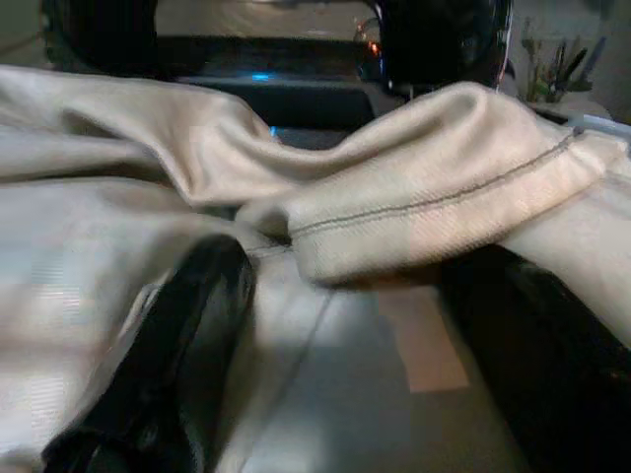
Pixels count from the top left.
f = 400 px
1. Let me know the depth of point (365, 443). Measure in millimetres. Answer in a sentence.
The range from the camera to point (365, 443) is 77 mm.
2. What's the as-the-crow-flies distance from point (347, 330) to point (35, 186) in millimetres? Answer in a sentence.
The vector from point (347, 330) to point (35, 186) has a length of 88 mm.
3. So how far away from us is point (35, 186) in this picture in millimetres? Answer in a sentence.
In camera coordinates, point (35, 186) has a depth of 103 mm.
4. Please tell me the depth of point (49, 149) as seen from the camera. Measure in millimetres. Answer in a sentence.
Point (49, 149) lies at roughly 106 mm from the camera.
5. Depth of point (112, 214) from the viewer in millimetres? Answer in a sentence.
Relative to the camera, point (112, 214) sits at a depth of 98 mm.
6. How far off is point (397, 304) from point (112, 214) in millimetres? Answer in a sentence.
Point (397, 304) lies at a distance from point (112, 214) of about 72 mm.
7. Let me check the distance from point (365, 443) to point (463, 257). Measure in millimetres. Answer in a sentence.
In the real scene, point (365, 443) and point (463, 257) are separated by 44 mm, point to point.
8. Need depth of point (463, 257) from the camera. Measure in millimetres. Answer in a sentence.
In camera coordinates, point (463, 257) has a depth of 89 mm.
